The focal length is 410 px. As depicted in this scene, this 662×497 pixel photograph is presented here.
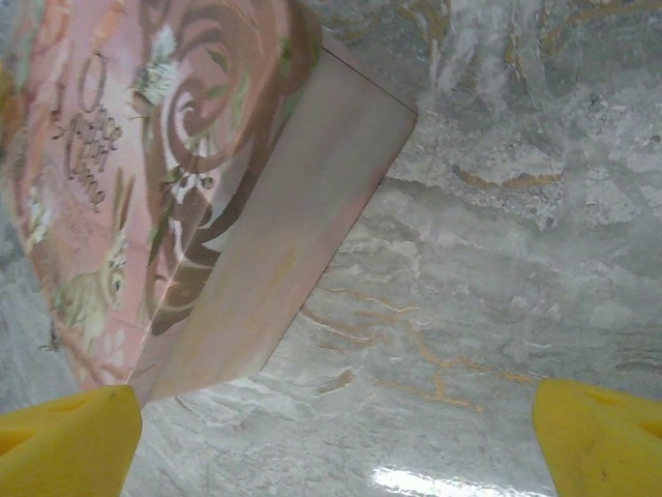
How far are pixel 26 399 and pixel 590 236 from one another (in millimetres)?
572

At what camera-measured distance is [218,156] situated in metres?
0.12

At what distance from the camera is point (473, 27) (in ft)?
0.53

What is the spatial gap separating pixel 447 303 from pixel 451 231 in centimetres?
3.0

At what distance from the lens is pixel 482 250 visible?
0.16 m

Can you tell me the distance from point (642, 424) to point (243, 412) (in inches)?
8.20

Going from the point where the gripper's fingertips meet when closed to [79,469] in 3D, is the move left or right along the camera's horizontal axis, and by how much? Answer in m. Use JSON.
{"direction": "left", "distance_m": 0.048}

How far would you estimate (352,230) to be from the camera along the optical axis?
7.65 inches

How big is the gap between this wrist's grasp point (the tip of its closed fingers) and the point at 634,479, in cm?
5.6

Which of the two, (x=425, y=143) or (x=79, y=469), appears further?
(x=425, y=143)

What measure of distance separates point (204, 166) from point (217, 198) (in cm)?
1.1

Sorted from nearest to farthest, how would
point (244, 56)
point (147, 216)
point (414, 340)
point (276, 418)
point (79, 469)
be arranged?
point (79, 469) < point (244, 56) < point (147, 216) < point (414, 340) < point (276, 418)

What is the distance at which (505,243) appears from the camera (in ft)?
0.50

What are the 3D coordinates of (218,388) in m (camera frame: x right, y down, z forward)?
(-0.071, 0.087, 0.251)

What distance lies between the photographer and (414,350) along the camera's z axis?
173 millimetres

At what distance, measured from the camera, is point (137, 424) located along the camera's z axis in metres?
0.10

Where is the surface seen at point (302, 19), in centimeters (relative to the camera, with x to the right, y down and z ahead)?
(-0.8, -6.4, 11.2)

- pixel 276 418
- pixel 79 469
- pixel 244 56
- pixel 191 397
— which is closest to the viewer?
pixel 79 469

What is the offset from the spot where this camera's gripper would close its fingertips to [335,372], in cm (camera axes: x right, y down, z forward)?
(0.1, 2.5, 10.4)

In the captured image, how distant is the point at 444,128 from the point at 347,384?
0.12m

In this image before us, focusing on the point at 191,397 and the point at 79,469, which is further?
the point at 191,397

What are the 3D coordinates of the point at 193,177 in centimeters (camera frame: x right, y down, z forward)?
(-4.5, -2.3, 13.0)

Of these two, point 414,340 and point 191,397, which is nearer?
point 414,340

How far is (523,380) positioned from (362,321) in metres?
0.07

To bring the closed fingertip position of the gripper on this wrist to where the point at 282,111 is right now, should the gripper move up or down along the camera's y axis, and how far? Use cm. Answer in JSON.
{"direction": "up", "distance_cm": 7.7}

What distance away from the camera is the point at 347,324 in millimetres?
194

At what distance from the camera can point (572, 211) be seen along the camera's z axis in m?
0.14
